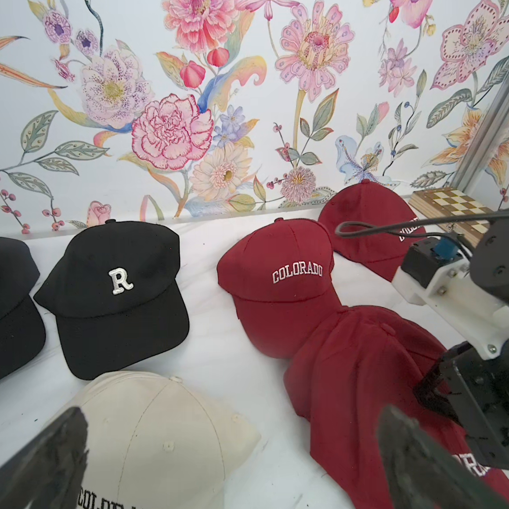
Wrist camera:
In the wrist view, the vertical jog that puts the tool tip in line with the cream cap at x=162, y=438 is 13.7 centimeters down.
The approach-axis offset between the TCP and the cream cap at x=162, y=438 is 8.5 centimeters.
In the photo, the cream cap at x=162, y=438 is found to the left of the gripper.
